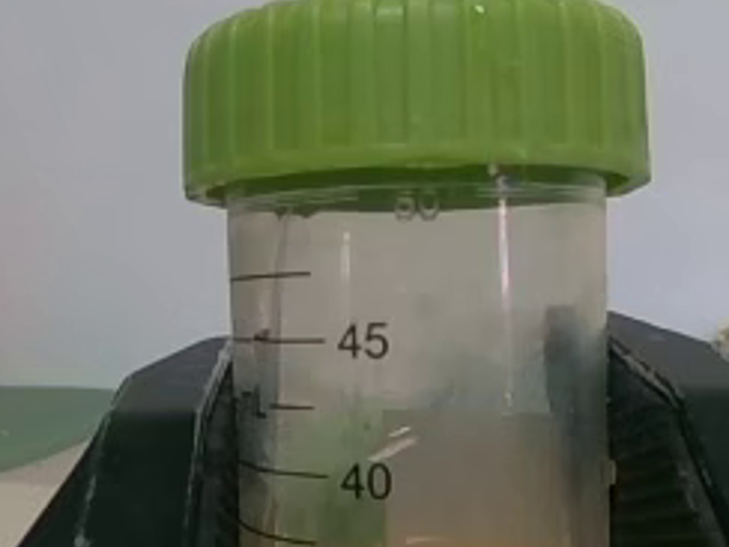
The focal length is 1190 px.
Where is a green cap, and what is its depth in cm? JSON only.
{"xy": [386, 76], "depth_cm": 7.5}
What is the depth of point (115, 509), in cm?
7.0
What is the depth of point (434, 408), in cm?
8.0
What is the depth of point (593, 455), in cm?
8.5
